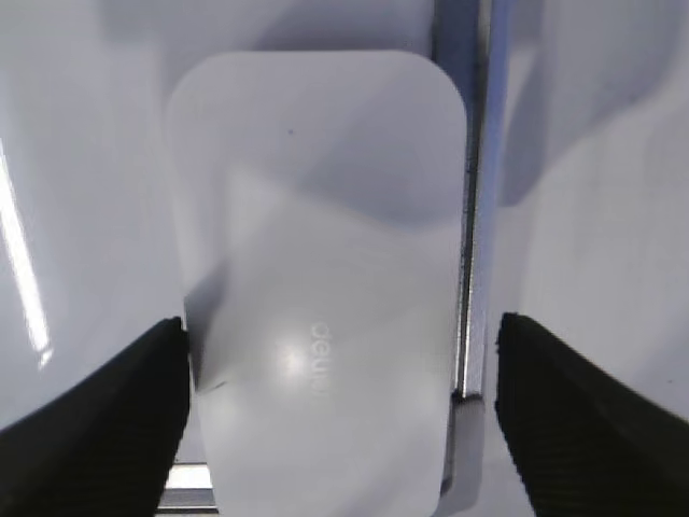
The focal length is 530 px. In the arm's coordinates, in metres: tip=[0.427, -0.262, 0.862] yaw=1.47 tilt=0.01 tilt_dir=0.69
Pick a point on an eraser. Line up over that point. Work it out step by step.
Eraser: pixel (312, 182)
Going straight down, the gripper lands at: (342, 349)
Gap right in the image ≈ -0.006 m
Gap up in the image ≈ 0.039 m
Image right, in the arm's axes = (cos(yaw), sin(yaw)) = (cos(1.47), sin(1.47)) = (0.101, 0.995)
Image up, in the arm's axes = (-sin(yaw), cos(yaw)) = (-0.995, 0.101)
Move = gap right × image right + gap up × image up = -0.006 × (0.101, 0.995) + 0.039 × (-0.995, 0.101) = (-0.039, -0.002) m
Goal = tip + move = (0.427, -0.262) + (-0.039, -0.002) = (0.388, -0.264) m
Distance to move = √((-0.039)² + (-0.002)²) = 0.039 m
Lined up before moving (within 0.02 m)? 0.039 ≥ 0.02, so no
